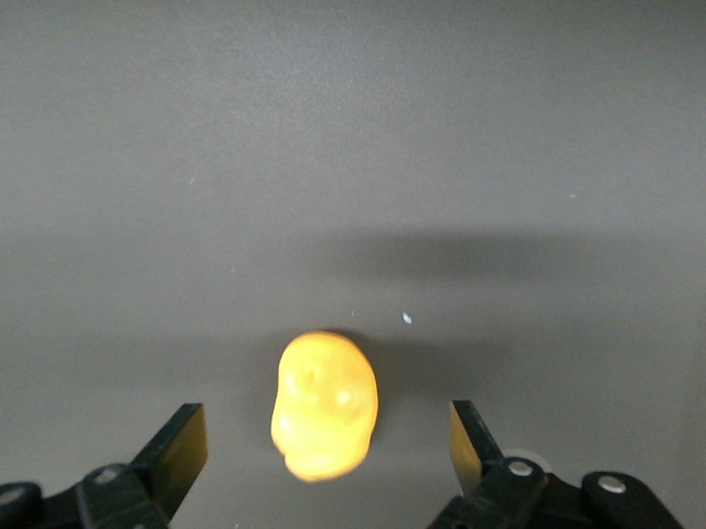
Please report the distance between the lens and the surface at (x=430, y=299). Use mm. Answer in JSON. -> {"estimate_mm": 275}
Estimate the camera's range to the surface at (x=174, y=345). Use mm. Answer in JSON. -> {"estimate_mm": 288}
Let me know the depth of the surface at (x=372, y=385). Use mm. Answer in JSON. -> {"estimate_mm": 262}
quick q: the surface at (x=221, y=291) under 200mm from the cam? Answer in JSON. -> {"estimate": false}
